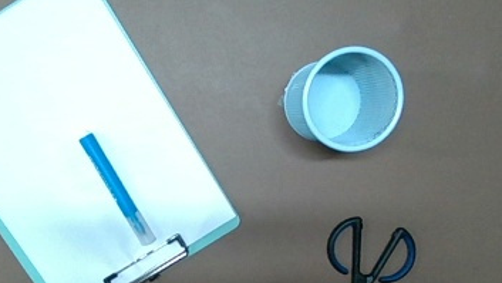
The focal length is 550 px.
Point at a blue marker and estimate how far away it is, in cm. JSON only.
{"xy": [88, 141], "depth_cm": 54.9}
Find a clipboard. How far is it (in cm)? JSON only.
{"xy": [51, 73], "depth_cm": 55.4}
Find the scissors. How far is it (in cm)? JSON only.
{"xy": [360, 280], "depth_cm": 60.3}
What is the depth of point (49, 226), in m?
0.58
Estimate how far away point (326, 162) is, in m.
0.58
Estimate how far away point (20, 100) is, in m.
0.56
